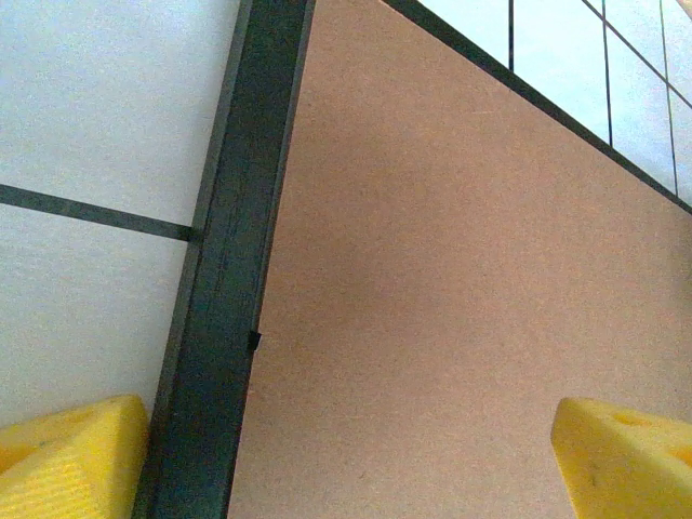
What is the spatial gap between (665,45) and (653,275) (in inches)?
8.79

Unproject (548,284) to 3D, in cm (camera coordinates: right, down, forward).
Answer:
(8.4, 0.9, 17.6)

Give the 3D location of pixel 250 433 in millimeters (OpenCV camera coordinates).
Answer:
(-22, 40, 99)

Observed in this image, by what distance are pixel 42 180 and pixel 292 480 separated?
90 millimetres

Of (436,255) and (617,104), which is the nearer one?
(436,255)

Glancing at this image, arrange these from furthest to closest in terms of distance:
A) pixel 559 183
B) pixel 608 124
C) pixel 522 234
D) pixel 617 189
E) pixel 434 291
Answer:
pixel 608 124, pixel 617 189, pixel 559 183, pixel 522 234, pixel 434 291

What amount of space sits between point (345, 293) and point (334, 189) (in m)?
0.030

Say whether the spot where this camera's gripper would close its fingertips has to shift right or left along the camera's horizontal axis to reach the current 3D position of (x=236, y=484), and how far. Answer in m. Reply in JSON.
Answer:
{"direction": "left", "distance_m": 0.026}

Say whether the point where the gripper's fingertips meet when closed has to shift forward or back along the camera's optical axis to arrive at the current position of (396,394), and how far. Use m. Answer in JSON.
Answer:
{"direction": "forward", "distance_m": 0.030}

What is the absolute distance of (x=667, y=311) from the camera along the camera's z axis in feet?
0.780

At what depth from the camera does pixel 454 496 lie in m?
0.131

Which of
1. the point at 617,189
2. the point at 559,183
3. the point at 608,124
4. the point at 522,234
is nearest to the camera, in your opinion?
the point at 522,234

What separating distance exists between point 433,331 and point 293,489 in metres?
0.061

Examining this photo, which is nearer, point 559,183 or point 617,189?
point 559,183

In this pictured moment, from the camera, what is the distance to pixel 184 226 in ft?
0.359

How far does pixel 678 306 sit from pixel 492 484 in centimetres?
18.8

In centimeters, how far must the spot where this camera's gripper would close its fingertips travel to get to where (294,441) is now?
2.0

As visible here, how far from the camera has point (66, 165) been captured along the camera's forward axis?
0.096 metres

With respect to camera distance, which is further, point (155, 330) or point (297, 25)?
point (297, 25)

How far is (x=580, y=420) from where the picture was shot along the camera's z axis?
0.277 feet

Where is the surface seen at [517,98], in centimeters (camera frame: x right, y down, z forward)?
(7.8, -7.3, 19.0)

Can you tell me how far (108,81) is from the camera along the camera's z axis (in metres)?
0.103

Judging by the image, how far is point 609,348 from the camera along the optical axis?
197 millimetres

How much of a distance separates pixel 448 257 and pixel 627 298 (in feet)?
0.430

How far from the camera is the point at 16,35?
0.094m

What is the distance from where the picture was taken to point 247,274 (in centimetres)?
10.0

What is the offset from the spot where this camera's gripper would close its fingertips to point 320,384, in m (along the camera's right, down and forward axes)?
(-0.007, -0.003, 0.017)
